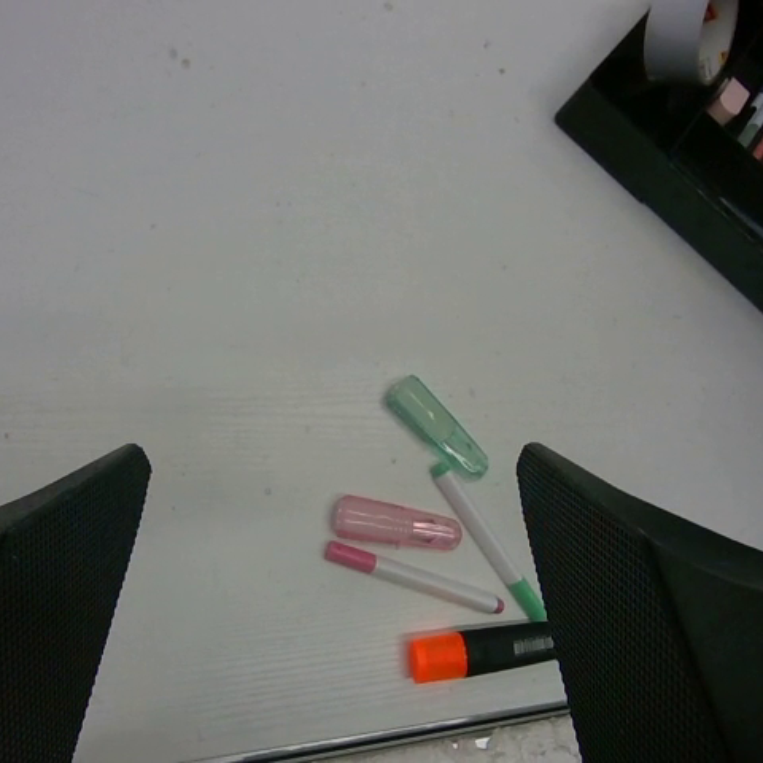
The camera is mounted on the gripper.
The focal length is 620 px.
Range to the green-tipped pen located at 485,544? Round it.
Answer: 41 cm
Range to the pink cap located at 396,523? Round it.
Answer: 39 cm
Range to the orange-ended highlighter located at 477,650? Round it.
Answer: 38 cm
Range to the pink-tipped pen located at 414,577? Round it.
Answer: 39 cm
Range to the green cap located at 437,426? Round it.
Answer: 42 cm
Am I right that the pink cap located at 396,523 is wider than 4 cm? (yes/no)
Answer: No
